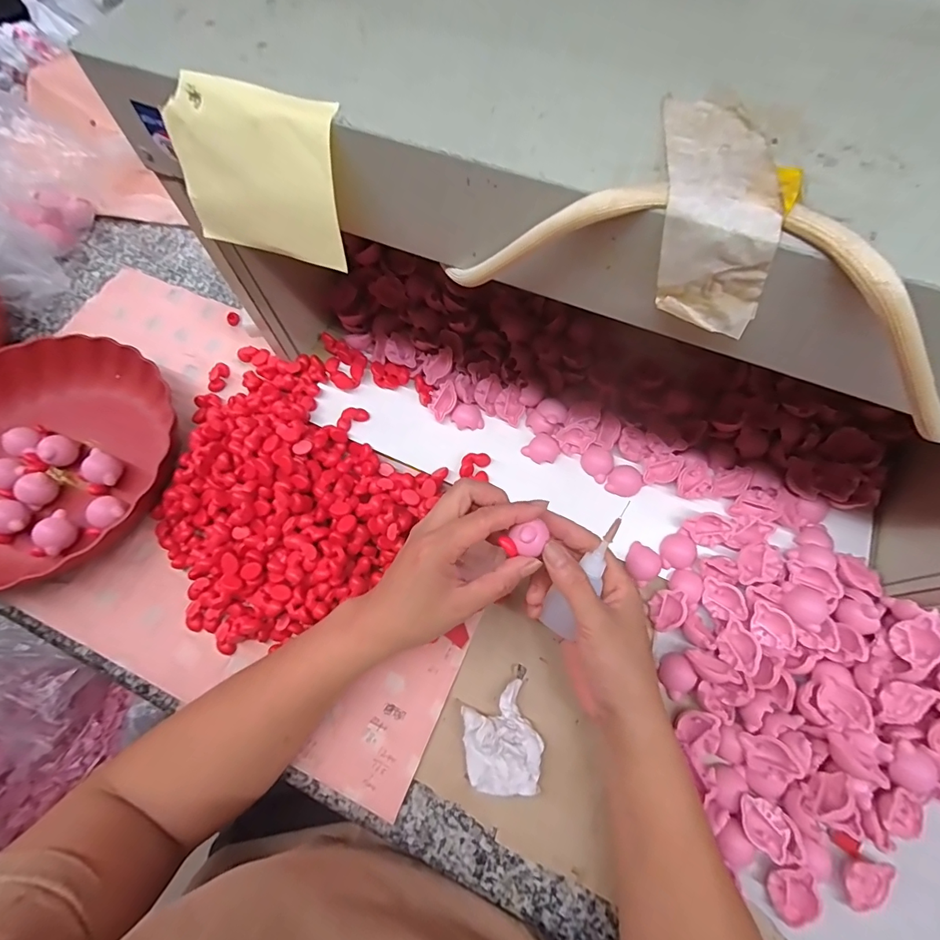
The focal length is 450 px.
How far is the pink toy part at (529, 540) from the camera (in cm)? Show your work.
Opposite edges: (507, 534), (550, 534)
Actual span ~ 2.9 cm
Span in the image = 550 - 507 = 43 px
Depth = focal length * actual span / span in the image = 450 * 2.9 / 43 = 30.3 cm
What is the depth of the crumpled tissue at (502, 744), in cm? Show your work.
Opposite edges: (513, 679), (513, 796)
Actual span ~ 8.7 cm
Span in the image = 796 - 679 = 117 px
Depth = focal length * actual span / span in the image = 450 * 8.7 / 117 = 33.5 cm
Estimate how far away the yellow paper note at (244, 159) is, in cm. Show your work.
Opposite edges: (182, 71), (345, 271)
Actual span ~ 13.1 cm
Span in the image = sqrt((345 - 182)**2 + (271 - 71)**2) = 258 px
Depth = focal length * actual span / span in the image = 450 * 13.1 / 258 = 22.8 cm
